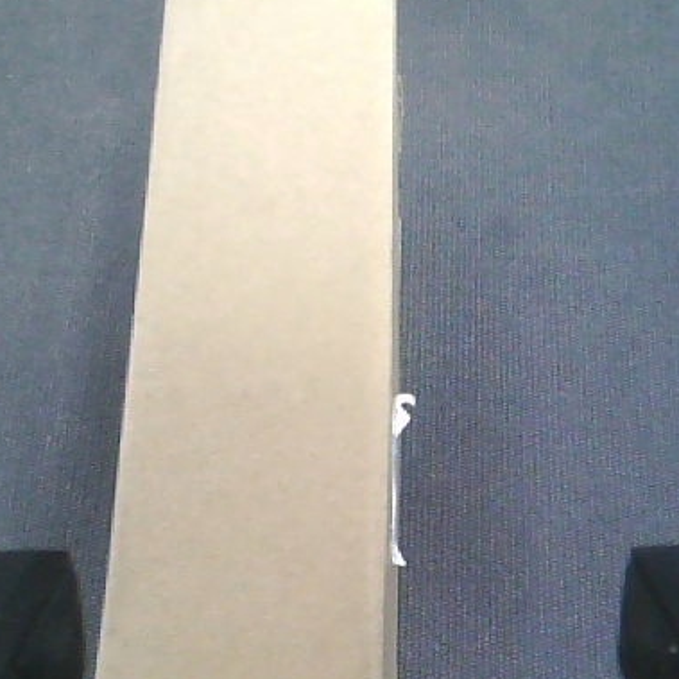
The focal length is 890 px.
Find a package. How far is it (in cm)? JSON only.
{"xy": [260, 409], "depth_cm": 17.8}
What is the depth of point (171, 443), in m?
0.18
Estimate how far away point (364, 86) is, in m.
0.20
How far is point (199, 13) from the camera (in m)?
0.21
